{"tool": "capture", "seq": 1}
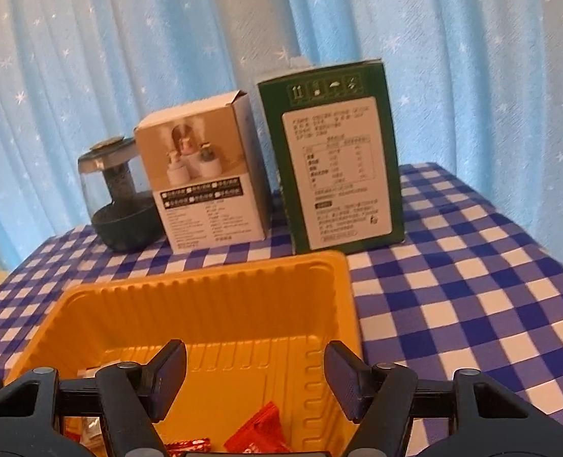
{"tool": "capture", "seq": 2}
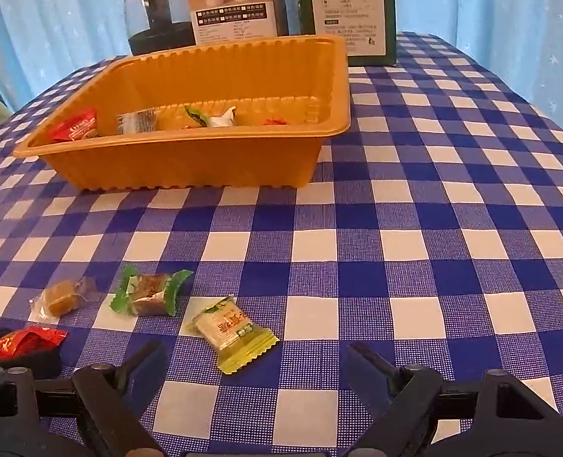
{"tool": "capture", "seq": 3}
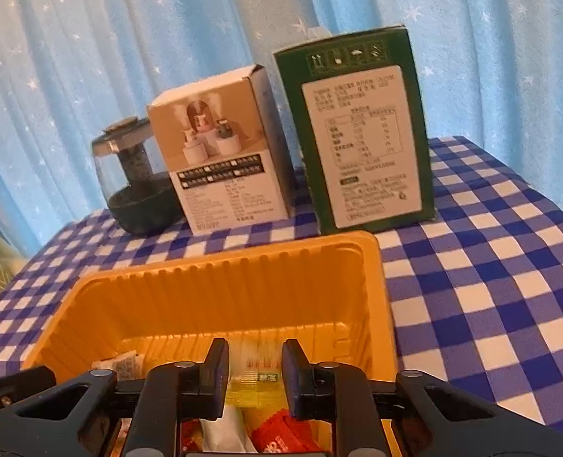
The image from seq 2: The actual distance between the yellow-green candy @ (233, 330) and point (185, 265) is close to 7.0 cm.
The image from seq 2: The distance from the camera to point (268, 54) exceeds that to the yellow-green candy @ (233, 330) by 19.8 cm.
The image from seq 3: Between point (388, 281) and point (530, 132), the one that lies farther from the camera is point (530, 132).
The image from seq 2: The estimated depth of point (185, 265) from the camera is 23.3 cm.
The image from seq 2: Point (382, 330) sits 18.4 cm from the camera.
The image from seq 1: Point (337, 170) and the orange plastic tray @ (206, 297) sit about 18.2 cm from each other.
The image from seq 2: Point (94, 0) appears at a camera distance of 85.1 cm.
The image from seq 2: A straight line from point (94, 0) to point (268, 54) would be 84.8 cm long.
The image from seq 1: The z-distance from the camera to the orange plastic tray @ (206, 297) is 31.4 cm.
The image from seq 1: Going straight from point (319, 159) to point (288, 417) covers 24.3 cm.
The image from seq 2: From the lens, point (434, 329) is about 18.1 cm away.
